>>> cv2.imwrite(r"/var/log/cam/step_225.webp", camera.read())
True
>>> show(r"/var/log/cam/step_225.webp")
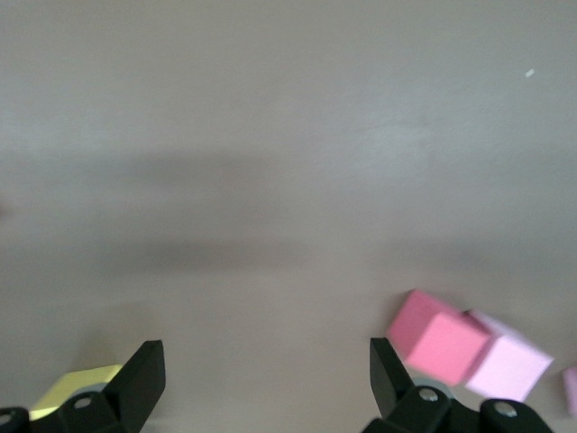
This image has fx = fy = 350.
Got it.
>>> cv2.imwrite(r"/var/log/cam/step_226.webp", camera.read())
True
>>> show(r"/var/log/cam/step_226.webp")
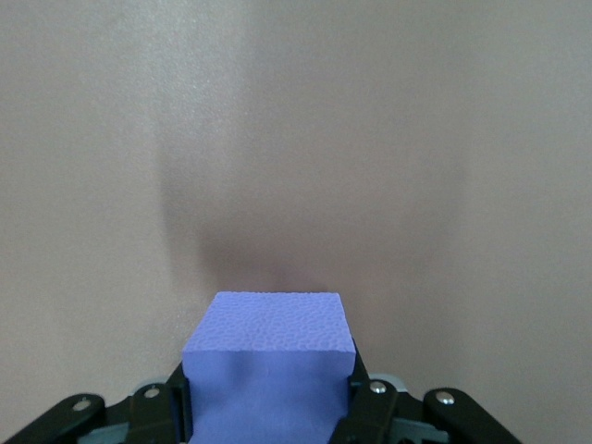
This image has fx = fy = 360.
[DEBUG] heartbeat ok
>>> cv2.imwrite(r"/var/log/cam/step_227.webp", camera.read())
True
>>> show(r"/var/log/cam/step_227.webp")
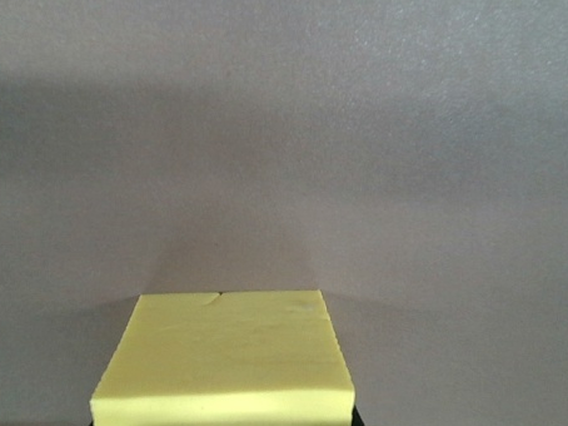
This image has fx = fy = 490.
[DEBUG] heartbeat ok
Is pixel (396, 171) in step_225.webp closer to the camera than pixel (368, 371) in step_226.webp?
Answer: No.
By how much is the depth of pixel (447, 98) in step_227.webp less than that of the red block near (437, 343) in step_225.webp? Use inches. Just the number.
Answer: 7.2
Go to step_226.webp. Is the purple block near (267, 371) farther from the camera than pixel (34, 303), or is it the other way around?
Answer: pixel (34, 303)
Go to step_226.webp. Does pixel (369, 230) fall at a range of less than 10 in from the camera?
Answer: Yes.
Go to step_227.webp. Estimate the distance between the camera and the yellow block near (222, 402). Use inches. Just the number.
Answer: 4.3
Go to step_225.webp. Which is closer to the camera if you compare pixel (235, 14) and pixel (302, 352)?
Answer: pixel (235, 14)
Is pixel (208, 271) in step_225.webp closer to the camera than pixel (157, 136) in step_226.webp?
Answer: No.
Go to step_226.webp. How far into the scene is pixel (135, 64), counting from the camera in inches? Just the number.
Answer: 6.2
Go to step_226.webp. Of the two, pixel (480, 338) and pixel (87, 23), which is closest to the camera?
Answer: pixel (87, 23)
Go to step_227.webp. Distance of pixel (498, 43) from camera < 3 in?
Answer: No.
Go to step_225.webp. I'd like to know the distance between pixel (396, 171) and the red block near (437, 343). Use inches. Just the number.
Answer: 6.9
